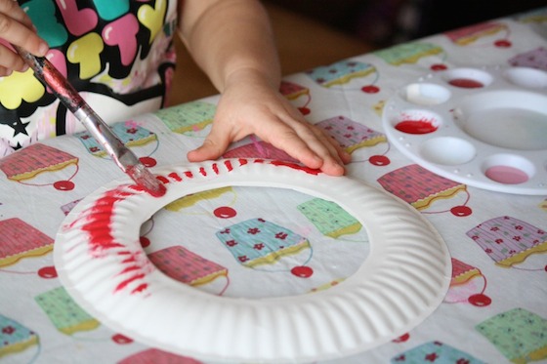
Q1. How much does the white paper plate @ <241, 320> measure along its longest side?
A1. 216 millimetres.

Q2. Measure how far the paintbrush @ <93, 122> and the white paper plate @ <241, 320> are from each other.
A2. 178 millimetres.

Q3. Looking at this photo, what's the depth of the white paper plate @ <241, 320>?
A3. 603 millimetres.

